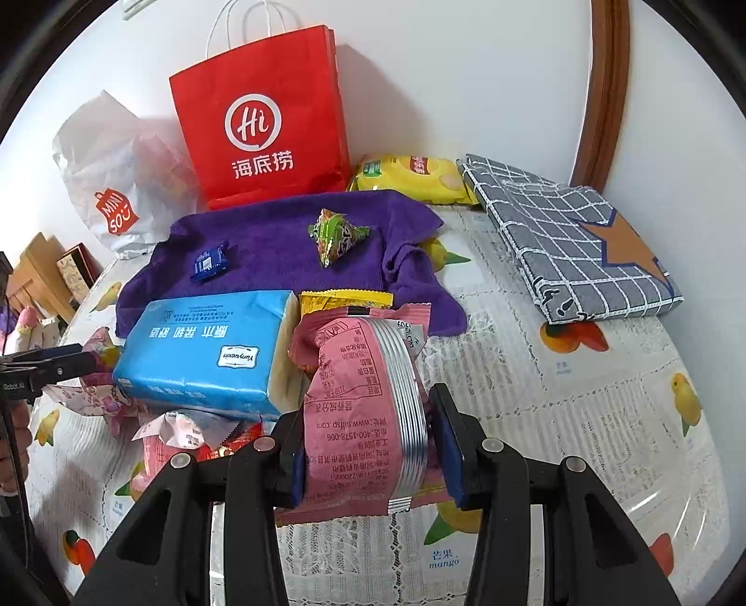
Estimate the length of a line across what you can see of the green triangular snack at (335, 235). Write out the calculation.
Real span ≈ 4.9 cm
Opposite edges: (319, 214), (348, 251)
Span in pixels = √((348 − 319)² + (251 − 214)²) = 47 px
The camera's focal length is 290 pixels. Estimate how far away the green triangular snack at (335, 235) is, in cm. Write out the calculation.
Distance = focal length × real span ÷ span in pixels = 290 × 4.9 ÷ 47 = 30.2 cm
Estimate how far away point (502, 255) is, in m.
0.303
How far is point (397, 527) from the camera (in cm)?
13.8
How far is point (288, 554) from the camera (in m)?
0.123
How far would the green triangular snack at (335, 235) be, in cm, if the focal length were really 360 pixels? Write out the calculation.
Distance = focal length × real span ÷ span in pixels = 360 × 4.9 ÷ 47 = 37.5 cm
